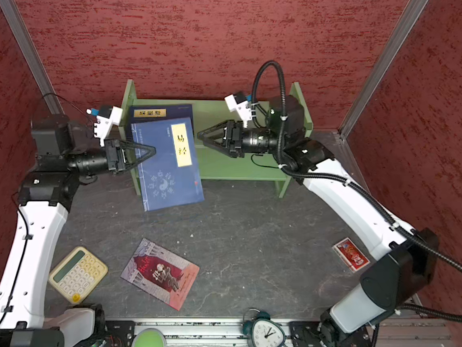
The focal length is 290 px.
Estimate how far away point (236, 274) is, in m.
0.86
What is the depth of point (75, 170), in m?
0.54
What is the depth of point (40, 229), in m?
0.45
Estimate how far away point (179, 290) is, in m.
0.82
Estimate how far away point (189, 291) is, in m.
0.82
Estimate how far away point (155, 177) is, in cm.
61.8
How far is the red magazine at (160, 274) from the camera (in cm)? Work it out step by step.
Opposite edges: (129, 259), (190, 289)
True size ~ 20.2 cm
Size in the image = sqrt((190 - 129)**2 + (289 - 259)**2) = 68 px
Distance from the camera = focal length * true size / size in the image = 290 * 20.2 / 68 = 86.1 cm
